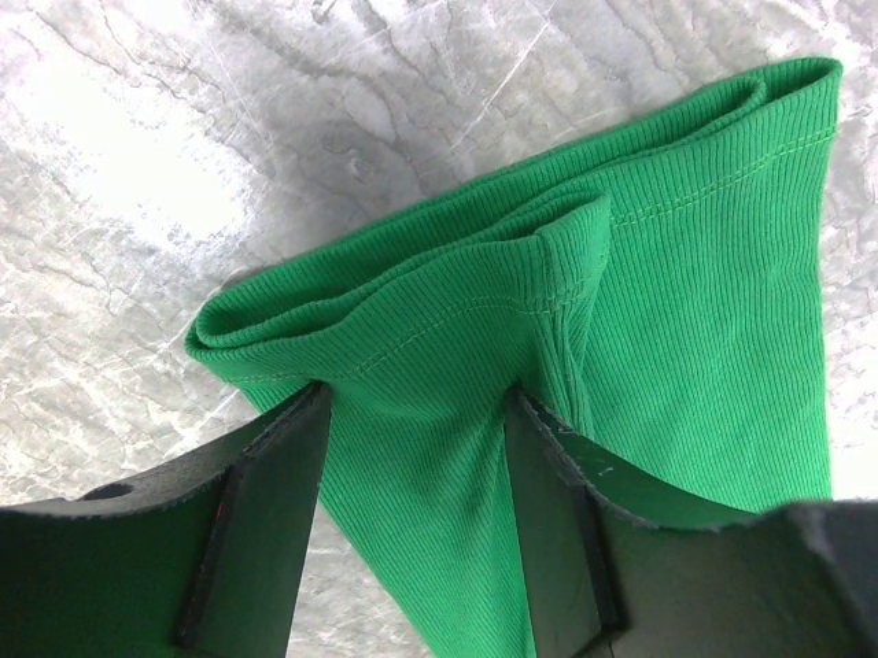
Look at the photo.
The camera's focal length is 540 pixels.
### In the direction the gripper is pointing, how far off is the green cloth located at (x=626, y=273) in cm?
Approximately 3.2 centimetres

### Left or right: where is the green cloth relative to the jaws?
Right

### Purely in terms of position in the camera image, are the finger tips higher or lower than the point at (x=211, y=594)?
Higher

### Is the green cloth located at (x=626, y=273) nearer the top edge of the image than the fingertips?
Yes

